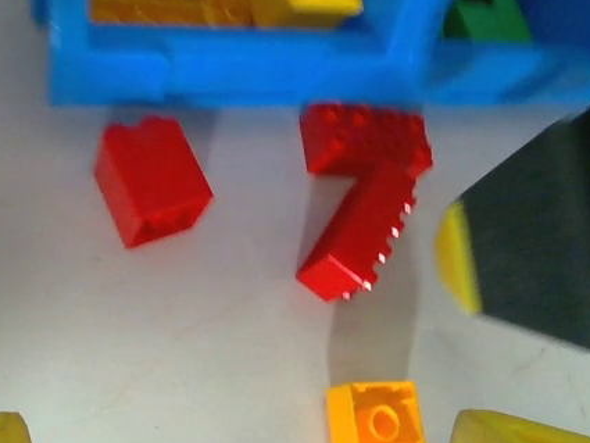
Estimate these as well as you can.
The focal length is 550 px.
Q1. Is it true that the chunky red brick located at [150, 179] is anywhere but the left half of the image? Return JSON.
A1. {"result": "no"}

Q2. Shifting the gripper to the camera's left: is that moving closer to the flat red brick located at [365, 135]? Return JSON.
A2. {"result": "no"}

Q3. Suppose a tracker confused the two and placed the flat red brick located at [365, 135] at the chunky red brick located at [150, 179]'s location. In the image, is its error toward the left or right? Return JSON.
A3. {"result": "left"}

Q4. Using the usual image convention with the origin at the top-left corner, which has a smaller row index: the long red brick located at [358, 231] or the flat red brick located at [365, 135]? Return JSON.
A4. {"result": "the flat red brick"}

